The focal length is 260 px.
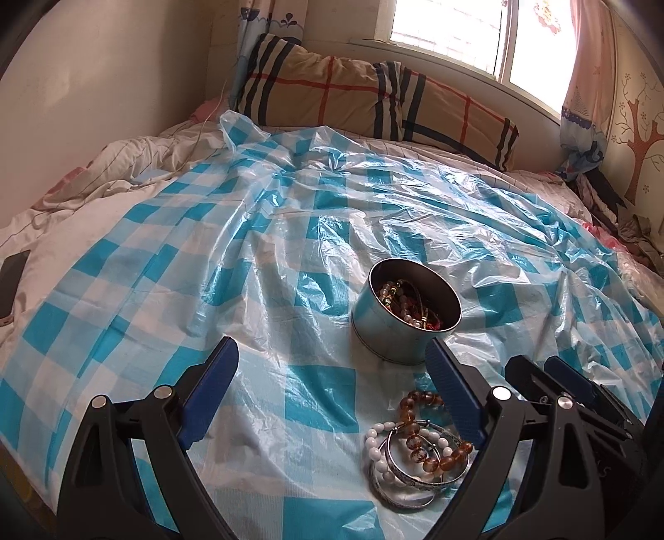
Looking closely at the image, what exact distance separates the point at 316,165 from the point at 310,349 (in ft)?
1.736

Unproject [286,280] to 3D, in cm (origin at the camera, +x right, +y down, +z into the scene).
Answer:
(-4.5, 1.0, 26.0)

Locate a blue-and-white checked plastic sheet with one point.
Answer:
(249, 258)

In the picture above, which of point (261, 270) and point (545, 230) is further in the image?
point (545, 230)

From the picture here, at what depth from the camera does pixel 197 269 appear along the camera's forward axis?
0.259 meters

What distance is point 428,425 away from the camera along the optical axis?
6.52 inches

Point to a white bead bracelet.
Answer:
(376, 449)

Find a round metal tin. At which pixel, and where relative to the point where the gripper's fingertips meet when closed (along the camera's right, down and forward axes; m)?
[390, 332], offset (0.051, 0.017, 0.074)

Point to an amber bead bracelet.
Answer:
(413,443)

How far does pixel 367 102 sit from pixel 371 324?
0.866 m

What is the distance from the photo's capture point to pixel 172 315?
21.4cm

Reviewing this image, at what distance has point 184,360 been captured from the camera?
0.182 meters

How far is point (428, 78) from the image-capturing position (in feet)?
2.553

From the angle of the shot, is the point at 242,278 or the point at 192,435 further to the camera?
the point at 242,278

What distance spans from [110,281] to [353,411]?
0.270m

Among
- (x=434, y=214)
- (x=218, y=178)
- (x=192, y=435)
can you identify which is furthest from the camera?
(x=218, y=178)

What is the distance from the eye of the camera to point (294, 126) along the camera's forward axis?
2.681 ft

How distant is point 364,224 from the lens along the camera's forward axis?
370 millimetres

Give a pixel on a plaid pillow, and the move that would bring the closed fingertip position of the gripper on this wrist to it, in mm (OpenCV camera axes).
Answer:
(353,100), offset (84, -645, 641)

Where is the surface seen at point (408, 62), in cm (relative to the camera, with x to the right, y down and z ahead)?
(33.8, -89.0, 78.5)

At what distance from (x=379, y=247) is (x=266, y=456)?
0.279m

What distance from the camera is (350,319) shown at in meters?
0.246

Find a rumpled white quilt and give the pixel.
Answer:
[83,175]
